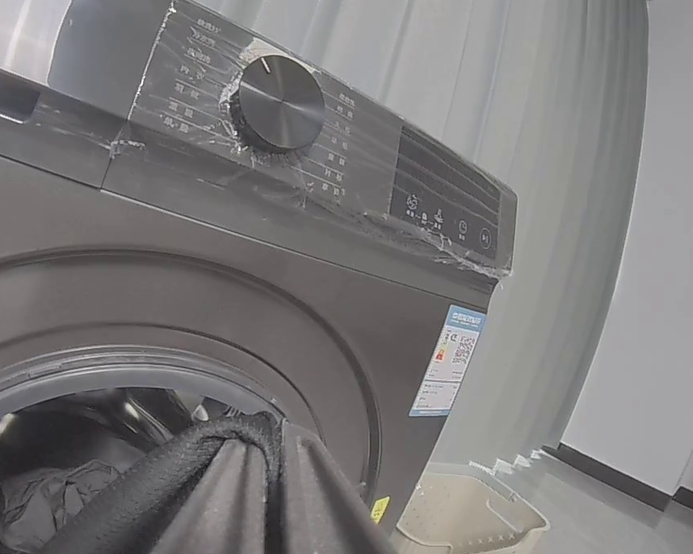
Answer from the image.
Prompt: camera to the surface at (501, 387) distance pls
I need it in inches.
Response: Somewhere near 65.3 in.

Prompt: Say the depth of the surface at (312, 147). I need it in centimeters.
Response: The surface at (312, 147) sits about 26.3 cm away.

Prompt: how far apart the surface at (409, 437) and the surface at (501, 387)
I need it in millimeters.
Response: Approximately 1389 mm.

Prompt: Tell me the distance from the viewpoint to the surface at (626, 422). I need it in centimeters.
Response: 204.7 cm or so.

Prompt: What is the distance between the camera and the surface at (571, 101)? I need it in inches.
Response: It's roughly 60.5 in from the lens.

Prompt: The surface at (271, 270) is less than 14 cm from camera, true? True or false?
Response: False.

